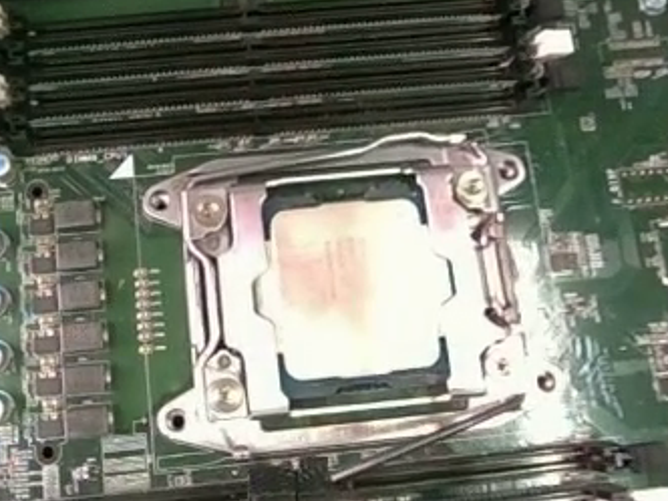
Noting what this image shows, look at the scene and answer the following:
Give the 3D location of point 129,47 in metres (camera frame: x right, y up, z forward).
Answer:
(-0.056, 0.056, 0.211)

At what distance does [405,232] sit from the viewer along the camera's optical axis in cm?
20.7

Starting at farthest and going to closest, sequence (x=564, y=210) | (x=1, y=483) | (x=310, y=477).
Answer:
1. (x=564, y=210)
2. (x=1, y=483)
3. (x=310, y=477)

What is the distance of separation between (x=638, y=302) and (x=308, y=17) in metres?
0.117

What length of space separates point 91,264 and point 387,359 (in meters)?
0.077

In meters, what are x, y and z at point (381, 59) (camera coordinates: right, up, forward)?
(0.013, 0.053, 0.221)

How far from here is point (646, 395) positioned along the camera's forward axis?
21.7cm

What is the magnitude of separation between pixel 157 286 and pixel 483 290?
0.272ft

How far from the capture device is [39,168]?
20.4cm

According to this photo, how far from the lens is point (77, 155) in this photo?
0.206 m

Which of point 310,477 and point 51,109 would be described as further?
point 51,109

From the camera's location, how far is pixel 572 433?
212 millimetres

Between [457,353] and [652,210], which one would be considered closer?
[457,353]

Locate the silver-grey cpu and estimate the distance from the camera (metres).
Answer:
(359,284), 0.203 metres

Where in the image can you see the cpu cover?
[210,302]

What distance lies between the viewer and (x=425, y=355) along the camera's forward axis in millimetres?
203

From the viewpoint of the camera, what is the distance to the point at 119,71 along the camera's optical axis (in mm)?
208

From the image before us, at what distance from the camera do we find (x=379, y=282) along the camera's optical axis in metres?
0.204

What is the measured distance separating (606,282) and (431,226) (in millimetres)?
50
